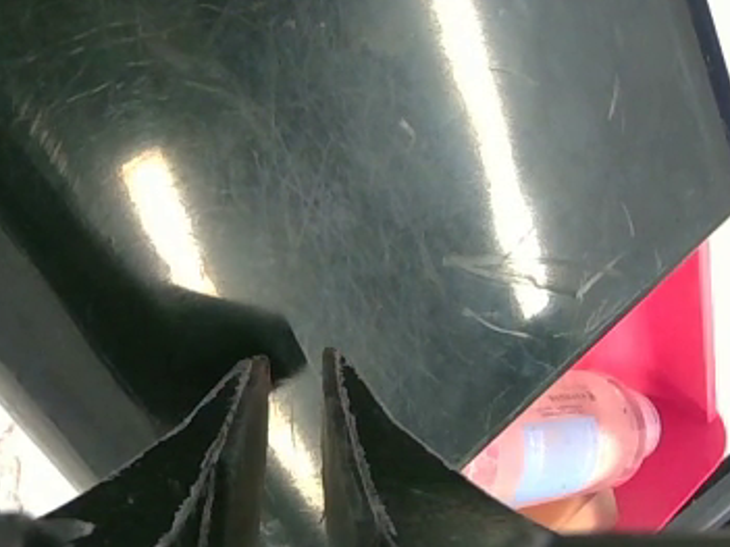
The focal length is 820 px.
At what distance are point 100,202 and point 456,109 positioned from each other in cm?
7.4

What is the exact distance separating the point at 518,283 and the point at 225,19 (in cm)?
8.6

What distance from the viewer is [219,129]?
0.470 feet

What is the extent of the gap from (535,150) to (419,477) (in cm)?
10.4

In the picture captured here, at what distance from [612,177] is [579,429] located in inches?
3.56

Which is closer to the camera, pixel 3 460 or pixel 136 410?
pixel 136 410

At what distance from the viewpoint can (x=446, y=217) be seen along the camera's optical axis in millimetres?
170

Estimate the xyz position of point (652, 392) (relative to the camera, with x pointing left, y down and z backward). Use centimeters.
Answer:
(-11.7, 4.8, -34.4)

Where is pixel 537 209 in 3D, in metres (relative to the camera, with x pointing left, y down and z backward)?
(-0.037, -0.014, -0.182)

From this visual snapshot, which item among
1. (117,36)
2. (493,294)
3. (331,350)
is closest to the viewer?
(117,36)

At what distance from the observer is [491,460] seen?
221 mm

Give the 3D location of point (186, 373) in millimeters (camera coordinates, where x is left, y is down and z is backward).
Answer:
(33, 19, -149)

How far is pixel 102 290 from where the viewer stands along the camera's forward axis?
0.14 m

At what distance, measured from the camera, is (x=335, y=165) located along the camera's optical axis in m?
0.16

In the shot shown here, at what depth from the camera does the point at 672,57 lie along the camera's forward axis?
19.5 cm

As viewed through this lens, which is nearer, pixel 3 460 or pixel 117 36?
pixel 117 36

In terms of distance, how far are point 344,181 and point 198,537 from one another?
9.6cm

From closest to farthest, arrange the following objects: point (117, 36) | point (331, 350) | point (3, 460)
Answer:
point (117, 36)
point (331, 350)
point (3, 460)

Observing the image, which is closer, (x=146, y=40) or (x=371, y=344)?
(x=146, y=40)

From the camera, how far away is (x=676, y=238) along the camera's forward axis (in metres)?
0.21

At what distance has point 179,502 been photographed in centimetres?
8.1

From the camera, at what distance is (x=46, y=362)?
0.472 feet
